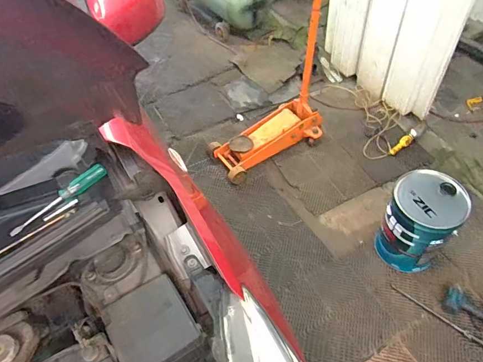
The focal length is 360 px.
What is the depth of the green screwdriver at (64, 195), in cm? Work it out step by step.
Edge pixels: (12, 237), (100, 163)
Physical span across the line of sight ≈ 20.9 cm
Span in pixels = √((100 − 12)² + (237 − 163)²) = 115 px
Distance = focal length × physical span ÷ span in pixels = 360 × 20.9 ÷ 115 = 65.4 cm
